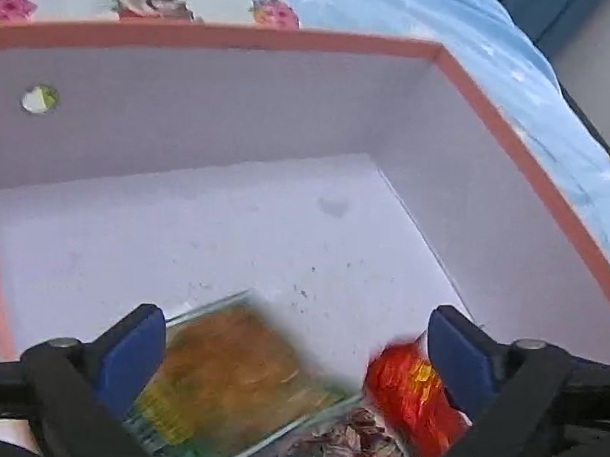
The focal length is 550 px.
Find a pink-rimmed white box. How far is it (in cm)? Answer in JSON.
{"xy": [345, 178], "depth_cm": 40.8}
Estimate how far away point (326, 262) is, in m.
0.352
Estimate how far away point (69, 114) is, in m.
0.266
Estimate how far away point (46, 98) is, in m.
0.250
